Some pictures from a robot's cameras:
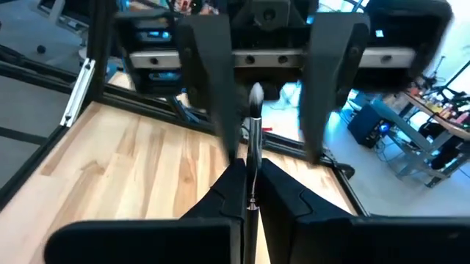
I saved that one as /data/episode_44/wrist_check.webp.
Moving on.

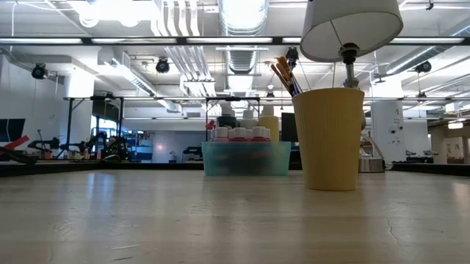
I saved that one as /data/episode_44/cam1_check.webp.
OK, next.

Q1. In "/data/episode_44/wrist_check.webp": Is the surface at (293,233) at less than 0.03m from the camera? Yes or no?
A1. No.

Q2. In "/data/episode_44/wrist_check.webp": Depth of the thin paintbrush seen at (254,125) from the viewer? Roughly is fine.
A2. 0.1m.

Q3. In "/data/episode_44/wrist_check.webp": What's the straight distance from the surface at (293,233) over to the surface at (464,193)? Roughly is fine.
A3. 4.8m.

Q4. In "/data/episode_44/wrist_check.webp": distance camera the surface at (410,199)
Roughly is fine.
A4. 2.6m.

